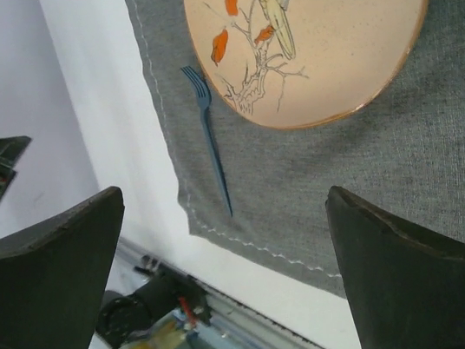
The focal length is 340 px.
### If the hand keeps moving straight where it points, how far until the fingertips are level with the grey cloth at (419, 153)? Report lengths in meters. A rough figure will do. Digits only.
0.06

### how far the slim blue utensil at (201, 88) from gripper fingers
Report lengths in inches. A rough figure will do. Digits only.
9

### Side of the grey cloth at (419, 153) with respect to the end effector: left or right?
right

